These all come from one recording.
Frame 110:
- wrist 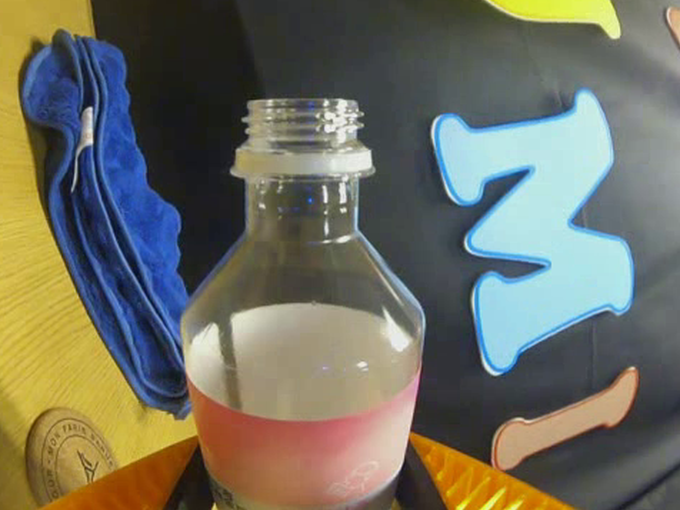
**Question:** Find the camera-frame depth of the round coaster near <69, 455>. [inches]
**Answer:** 7.0

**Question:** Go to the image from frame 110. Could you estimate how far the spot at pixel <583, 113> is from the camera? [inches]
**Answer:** 23.1

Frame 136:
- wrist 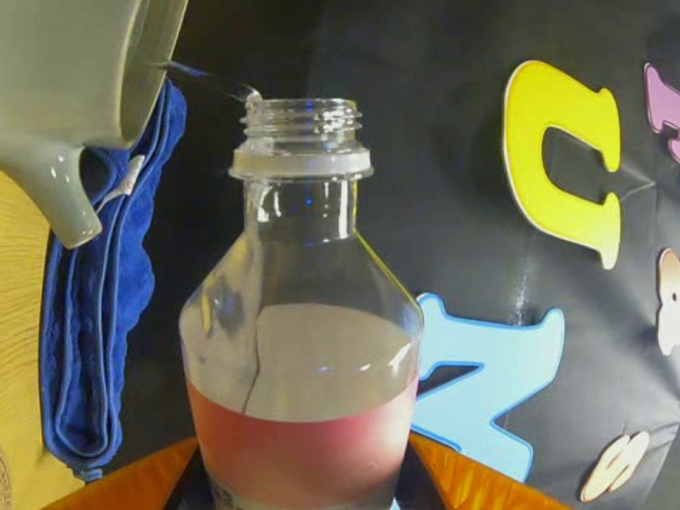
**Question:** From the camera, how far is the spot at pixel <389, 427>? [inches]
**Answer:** 3.8

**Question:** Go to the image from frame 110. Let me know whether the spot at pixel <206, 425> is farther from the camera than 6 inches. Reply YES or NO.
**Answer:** NO

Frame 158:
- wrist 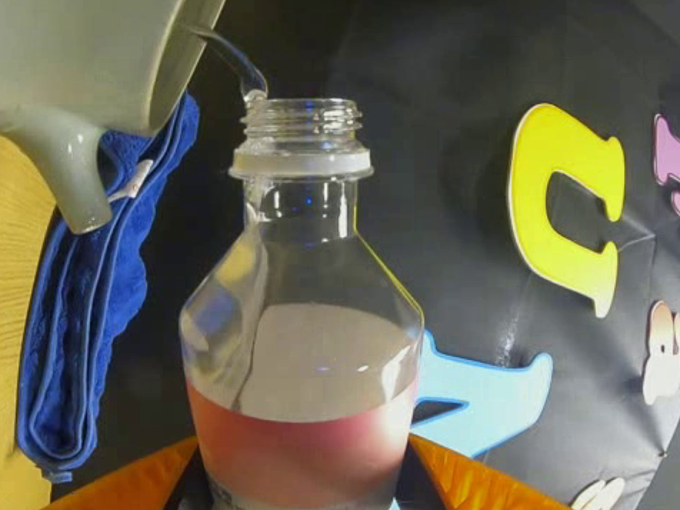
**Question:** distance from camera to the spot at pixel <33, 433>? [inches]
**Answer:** 8.9

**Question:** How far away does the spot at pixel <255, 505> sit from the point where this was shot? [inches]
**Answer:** 3.8

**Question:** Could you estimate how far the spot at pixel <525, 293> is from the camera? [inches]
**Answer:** 25.9

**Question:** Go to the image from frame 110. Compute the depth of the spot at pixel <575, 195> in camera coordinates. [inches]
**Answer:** 23.5

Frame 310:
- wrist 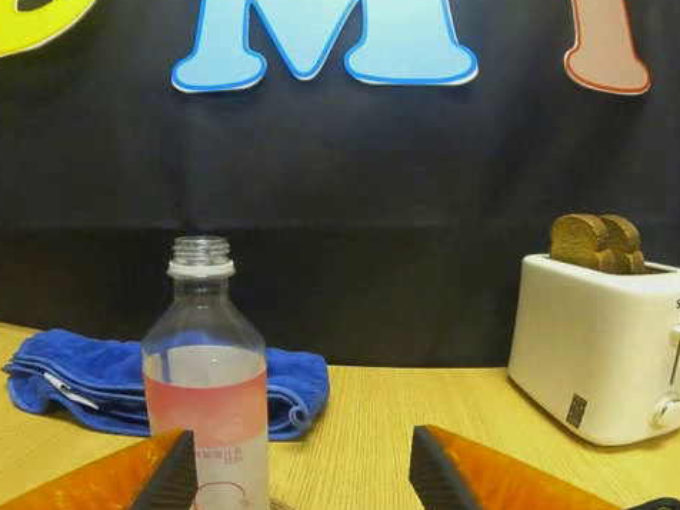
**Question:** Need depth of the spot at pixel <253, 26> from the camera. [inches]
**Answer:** 19.8

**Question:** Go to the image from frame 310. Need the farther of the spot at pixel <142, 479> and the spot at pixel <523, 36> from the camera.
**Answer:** spot at pixel <523, 36>

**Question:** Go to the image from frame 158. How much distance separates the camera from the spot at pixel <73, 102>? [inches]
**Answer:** 2.5

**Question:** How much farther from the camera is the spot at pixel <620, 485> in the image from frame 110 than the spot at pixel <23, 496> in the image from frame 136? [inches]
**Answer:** 21.7

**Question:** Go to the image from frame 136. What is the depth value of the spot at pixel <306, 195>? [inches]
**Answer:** 3.6

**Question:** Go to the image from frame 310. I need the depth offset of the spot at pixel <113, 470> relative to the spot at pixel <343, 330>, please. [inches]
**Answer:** -17.6

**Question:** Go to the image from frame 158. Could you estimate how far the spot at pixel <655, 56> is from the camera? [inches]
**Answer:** 34.9

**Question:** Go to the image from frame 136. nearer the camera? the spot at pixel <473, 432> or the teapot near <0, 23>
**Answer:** teapot near <0, 23>

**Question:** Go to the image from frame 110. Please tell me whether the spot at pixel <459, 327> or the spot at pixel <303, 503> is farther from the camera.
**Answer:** spot at pixel <459, 327>

